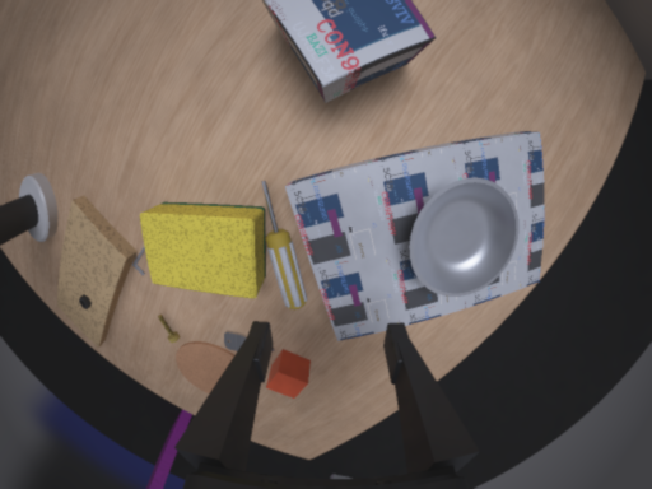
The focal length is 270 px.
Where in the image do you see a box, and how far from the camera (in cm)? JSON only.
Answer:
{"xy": [350, 38], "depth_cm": 10.6}

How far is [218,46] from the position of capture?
156 mm

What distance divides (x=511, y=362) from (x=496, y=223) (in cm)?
160.8

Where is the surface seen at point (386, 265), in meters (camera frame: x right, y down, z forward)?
(0.045, 0.016, 0.197)

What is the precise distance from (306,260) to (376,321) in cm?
7.9

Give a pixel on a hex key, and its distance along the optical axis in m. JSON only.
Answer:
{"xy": [136, 261], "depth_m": 0.226}

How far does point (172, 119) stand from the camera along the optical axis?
17.8 cm

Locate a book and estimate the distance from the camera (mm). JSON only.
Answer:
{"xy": [382, 213], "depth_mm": 182}

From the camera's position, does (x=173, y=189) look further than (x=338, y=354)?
No

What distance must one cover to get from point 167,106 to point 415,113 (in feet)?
0.65

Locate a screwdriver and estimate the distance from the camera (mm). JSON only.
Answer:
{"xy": [284, 261], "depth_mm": 201}

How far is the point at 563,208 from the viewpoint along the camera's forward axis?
7.69 inches

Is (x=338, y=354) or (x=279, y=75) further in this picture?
(x=338, y=354)

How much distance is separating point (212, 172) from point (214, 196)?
2.0 centimetres

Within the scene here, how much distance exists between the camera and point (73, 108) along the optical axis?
16.6cm

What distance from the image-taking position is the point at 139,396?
1494 mm

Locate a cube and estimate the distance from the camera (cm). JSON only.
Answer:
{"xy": [289, 373], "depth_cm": 23.8}

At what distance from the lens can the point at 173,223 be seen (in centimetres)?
17.5

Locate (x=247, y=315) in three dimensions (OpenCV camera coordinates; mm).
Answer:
(-77, 69, 248)

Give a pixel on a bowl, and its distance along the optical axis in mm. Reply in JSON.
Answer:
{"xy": [464, 237], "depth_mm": 183}

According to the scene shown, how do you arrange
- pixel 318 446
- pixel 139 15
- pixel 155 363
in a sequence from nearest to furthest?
pixel 139 15
pixel 155 363
pixel 318 446

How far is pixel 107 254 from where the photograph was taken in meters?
0.20

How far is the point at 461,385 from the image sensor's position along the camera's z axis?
1.28 metres
